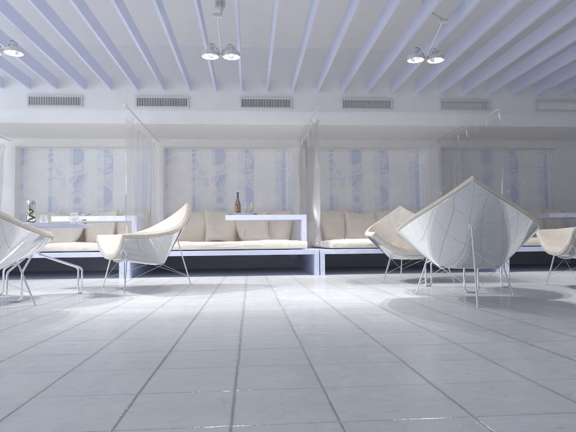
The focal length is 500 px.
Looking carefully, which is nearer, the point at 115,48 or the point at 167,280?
the point at 167,280

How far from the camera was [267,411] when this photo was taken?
1127mm

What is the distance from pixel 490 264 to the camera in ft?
10.2

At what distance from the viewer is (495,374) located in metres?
1.42

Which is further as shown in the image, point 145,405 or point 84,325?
point 84,325

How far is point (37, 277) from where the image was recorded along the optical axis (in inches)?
238

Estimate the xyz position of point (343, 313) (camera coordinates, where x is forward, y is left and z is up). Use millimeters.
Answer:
(2659, -295, -520)

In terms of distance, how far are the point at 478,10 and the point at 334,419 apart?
5974mm

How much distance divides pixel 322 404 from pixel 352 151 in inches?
283

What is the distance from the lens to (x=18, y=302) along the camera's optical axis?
336cm

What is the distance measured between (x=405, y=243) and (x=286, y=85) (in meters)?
3.03

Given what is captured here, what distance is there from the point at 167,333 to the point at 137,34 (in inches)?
156

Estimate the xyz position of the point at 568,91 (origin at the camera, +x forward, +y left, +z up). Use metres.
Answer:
(7.19, -4.04, 1.80)

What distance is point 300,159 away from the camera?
7466 mm

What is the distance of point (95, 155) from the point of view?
7.82 m

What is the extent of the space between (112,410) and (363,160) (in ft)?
23.9

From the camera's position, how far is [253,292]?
12.7 ft

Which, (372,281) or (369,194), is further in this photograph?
(369,194)

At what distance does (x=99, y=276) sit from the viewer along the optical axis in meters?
6.02

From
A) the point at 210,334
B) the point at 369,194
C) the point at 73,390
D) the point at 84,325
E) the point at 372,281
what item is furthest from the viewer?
the point at 369,194

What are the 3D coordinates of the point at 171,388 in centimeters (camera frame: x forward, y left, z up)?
(132, 31, -45)

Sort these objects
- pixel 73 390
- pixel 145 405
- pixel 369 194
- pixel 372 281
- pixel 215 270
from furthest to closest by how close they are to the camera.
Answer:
1. pixel 369 194
2. pixel 215 270
3. pixel 372 281
4. pixel 73 390
5. pixel 145 405

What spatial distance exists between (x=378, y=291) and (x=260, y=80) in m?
4.02
